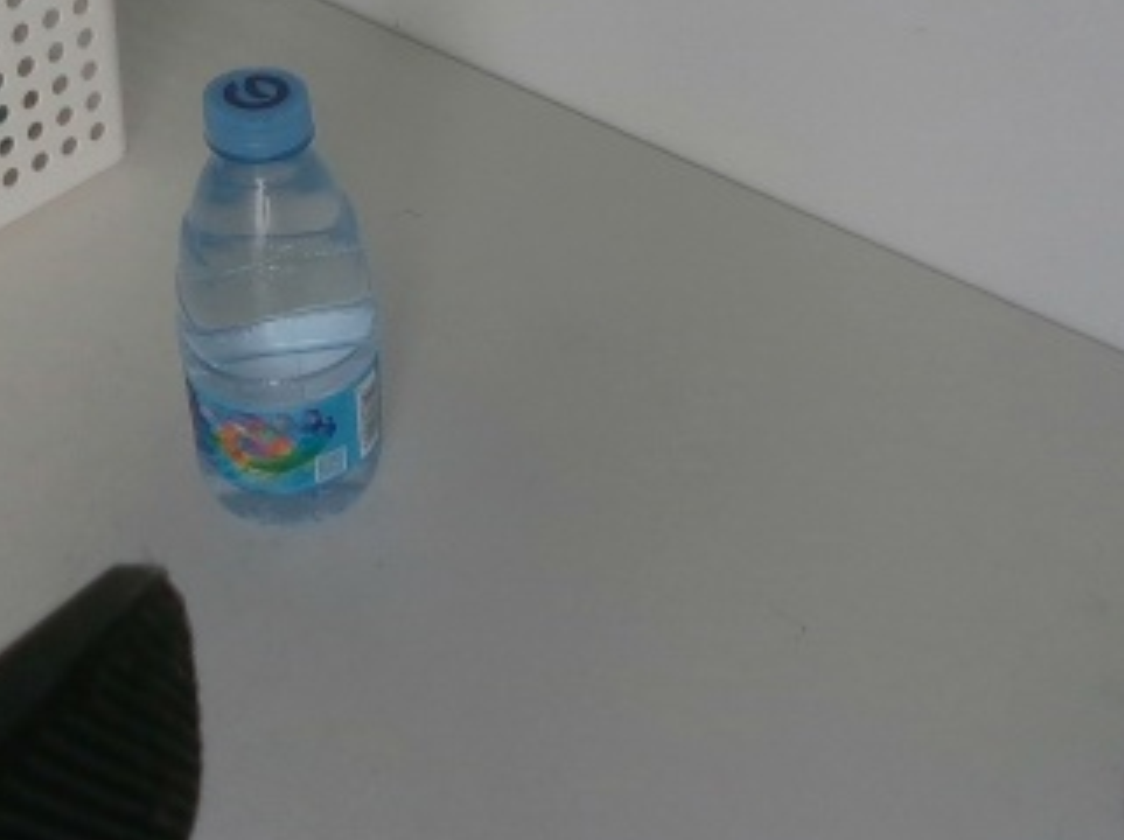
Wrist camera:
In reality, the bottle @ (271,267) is 6.2 cm wide.
